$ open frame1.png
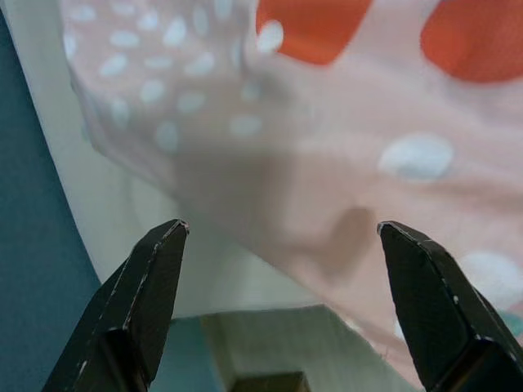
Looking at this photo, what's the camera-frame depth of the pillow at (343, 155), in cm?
12.9
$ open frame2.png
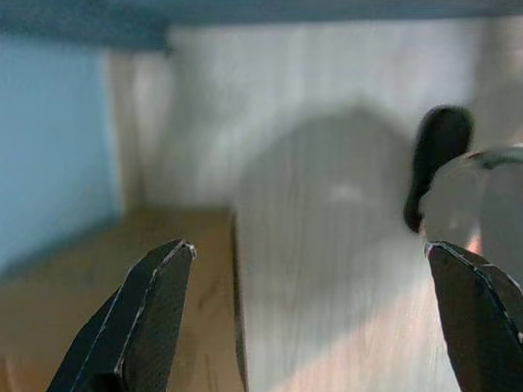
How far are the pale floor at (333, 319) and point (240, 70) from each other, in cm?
47.6
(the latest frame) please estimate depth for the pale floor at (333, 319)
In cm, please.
75.0
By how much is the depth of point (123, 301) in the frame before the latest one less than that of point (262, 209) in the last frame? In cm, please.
66.7
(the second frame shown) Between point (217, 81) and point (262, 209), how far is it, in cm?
23.2
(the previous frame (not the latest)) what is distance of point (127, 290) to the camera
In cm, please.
7.2
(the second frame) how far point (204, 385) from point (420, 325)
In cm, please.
38.6
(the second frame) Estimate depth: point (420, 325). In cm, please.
70.5
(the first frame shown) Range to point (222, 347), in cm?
88.8
